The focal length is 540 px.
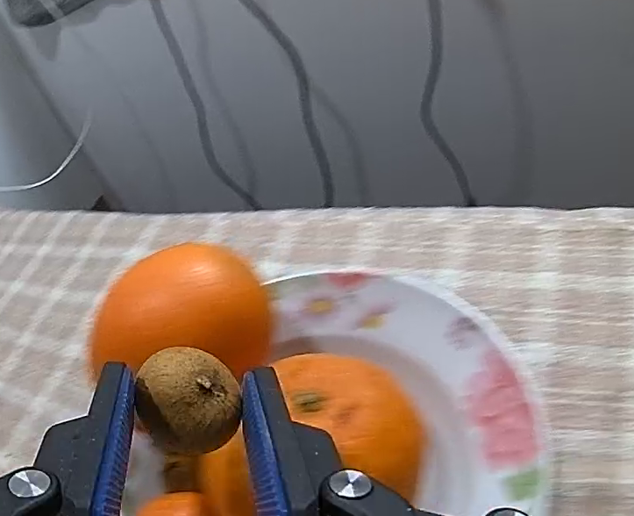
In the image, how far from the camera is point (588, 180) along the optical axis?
44.5 cm

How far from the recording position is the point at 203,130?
53.9 centimetres

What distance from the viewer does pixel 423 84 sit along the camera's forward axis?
0.43m

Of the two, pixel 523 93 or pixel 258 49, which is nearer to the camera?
pixel 523 93

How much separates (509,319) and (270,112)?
0.34m

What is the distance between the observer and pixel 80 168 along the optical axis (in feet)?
2.04

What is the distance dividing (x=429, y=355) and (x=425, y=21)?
0.29 metres

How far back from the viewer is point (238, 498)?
0.498 feet

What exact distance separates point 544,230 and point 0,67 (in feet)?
1.83

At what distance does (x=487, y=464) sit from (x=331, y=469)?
0.339 feet

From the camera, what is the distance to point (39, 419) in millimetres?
260

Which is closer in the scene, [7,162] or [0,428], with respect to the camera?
[0,428]

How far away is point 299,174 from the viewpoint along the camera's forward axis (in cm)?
55.0

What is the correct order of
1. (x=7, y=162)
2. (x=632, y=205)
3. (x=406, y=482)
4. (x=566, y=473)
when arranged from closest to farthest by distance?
(x=406, y=482), (x=566, y=473), (x=632, y=205), (x=7, y=162)

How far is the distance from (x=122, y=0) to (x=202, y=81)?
0.11 meters

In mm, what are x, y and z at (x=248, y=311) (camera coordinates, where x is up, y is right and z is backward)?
(-18, -23, -185)

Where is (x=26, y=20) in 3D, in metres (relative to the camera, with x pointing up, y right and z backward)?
(0.246, -0.283, -0.451)

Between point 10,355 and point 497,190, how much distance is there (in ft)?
1.42

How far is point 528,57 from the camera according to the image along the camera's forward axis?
0.38m

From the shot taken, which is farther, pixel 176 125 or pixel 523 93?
pixel 176 125

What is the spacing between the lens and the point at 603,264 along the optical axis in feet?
0.77

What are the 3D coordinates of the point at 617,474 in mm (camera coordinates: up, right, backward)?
(-79, 119, -170)

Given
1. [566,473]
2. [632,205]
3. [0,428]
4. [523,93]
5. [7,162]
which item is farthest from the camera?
[7,162]
